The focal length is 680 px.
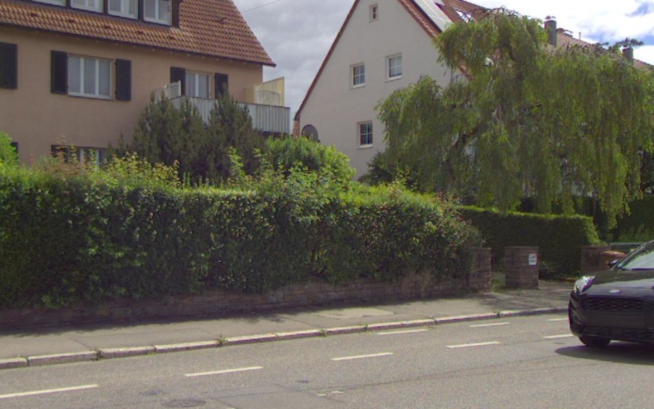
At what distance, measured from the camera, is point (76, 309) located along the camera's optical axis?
32.9ft

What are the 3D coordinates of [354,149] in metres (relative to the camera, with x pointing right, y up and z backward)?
(1.30, 2.65, -34.88)

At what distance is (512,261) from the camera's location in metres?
17.5

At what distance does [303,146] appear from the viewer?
61.1ft

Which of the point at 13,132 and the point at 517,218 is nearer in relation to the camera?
the point at 13,132

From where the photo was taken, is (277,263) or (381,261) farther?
(381,261)

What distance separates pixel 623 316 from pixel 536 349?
44.6 inches

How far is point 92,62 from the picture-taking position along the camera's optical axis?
21.3 metres

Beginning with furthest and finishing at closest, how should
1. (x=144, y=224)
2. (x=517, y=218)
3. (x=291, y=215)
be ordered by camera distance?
(x=517, y=218) → (x=291, y=215) → (x=144, y=224)

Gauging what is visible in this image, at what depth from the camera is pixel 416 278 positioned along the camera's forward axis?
15.0 m

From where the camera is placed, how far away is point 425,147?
21.4 m

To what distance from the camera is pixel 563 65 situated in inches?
621

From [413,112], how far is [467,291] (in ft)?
18.7

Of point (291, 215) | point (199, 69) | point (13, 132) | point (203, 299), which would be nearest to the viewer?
point (203, 299)

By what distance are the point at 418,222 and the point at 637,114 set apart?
21.0ft

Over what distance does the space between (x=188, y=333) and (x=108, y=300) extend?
5.78 ft

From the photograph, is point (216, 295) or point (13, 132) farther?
point (13, 132)

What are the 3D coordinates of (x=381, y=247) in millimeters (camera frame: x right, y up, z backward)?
(1084, -849, -14145)

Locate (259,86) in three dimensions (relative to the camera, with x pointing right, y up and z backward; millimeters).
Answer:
(-2317, 3778, -22524)

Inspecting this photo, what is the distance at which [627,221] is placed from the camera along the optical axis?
25.2 m

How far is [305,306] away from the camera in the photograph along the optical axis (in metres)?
12.5

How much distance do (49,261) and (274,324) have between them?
11.6ft

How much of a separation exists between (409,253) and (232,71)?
1287 centimetres
